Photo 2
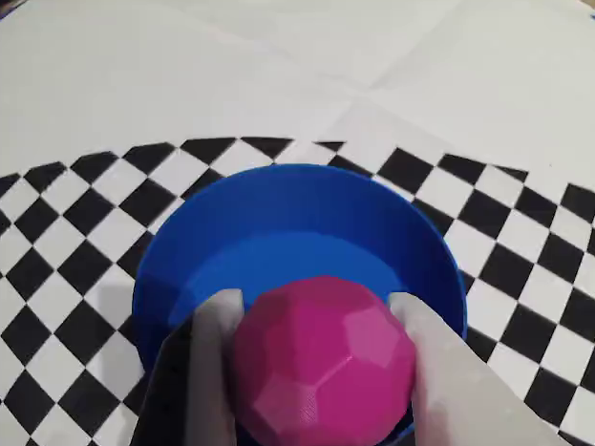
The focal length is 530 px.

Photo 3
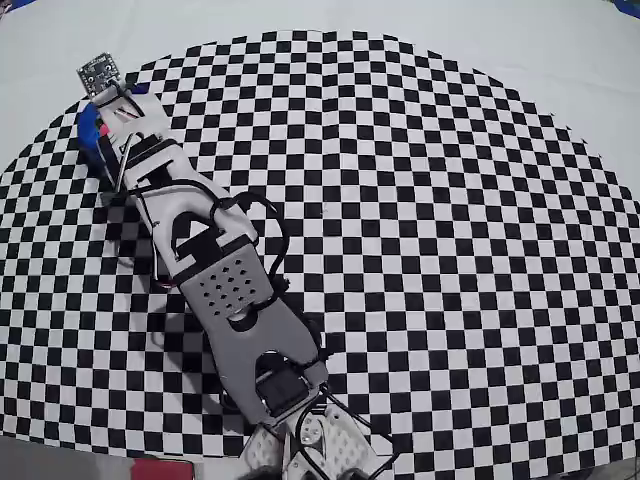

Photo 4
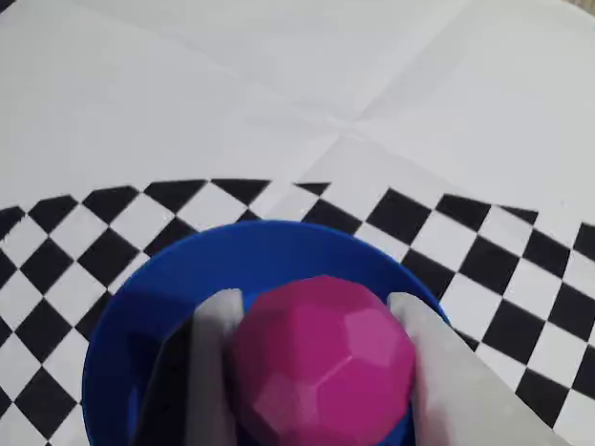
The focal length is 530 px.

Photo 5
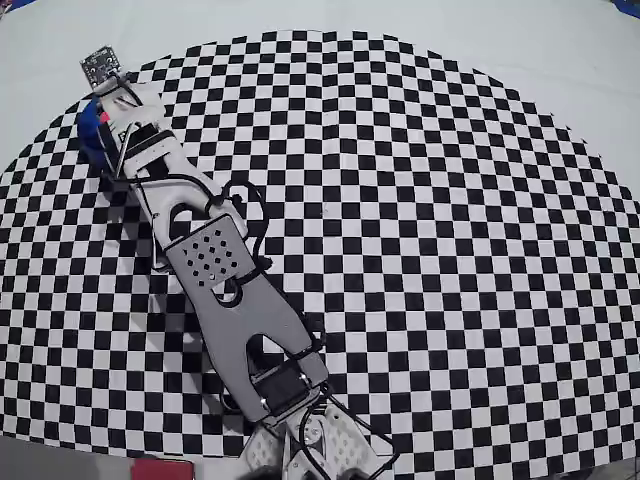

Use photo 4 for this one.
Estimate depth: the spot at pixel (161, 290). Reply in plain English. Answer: Somewhere near 6.0 in.
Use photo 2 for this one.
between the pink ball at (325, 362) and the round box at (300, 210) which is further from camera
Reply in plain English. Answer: It's the round box.
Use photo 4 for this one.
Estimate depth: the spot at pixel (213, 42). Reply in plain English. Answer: Depth: 10.4 in.
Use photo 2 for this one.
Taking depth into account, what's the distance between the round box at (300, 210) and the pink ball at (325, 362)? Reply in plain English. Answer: Approximately 4.7 in.
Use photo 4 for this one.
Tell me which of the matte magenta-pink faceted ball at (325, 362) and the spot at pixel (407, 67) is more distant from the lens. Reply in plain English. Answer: The spot at pixel (407, 67), by depth.
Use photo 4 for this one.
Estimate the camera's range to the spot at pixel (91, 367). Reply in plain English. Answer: Somewhere near 4.8 in.
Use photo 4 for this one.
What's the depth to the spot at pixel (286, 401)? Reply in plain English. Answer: Around 3.1 in.
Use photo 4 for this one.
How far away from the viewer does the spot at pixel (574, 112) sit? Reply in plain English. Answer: 9.4 in, roughly.
